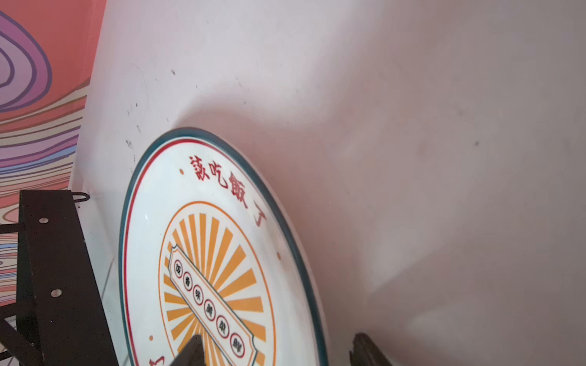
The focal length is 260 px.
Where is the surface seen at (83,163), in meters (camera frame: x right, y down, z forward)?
(-0.304, -0.026, 0.357)

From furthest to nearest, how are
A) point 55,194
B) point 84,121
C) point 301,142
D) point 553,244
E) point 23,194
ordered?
1. point 84,121
2. point 55,194
3. point 23,194
4. point 301,142
5. point 553,244

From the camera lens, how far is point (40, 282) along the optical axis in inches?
9.04

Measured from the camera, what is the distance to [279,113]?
4.95 inches

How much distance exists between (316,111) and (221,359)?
144 millimetres

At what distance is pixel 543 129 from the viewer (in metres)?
0.07

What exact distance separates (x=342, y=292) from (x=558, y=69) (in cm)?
8.8

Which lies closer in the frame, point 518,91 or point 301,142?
point 518,91

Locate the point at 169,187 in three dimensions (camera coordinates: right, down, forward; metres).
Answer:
(-0.085, 0.003, 0.171)

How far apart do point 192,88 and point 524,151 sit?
0.17 meters

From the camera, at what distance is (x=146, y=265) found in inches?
7.79

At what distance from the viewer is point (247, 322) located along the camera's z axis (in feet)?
0.44

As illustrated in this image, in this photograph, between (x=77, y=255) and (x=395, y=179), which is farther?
(x=77, y=255)

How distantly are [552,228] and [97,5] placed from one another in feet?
1.45

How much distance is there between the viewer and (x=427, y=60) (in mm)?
88

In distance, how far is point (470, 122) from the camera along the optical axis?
0.08m

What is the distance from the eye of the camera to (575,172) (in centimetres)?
6.8

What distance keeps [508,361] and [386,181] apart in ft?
0.19

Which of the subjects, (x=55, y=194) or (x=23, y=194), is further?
(x=55, y=194)

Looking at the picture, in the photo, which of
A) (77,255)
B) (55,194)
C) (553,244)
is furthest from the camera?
(55,194)

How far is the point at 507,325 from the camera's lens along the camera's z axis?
7.5 cm

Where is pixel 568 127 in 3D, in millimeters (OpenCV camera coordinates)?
(66, -12, 69)

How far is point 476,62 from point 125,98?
0.28 metres
